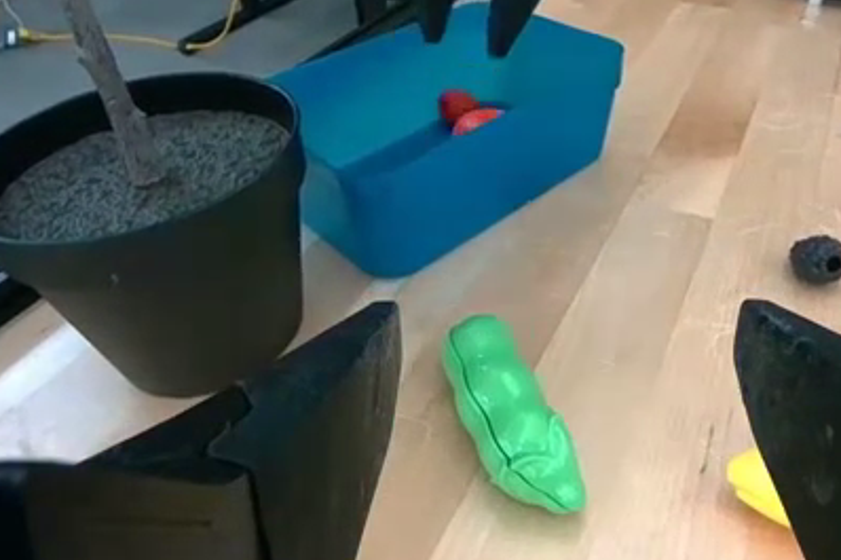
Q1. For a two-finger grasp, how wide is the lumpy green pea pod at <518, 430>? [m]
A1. 0.028m

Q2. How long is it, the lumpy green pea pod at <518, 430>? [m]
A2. 0.079m

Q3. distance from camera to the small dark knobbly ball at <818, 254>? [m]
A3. 0.310m

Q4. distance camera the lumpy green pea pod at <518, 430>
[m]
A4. 0.230m

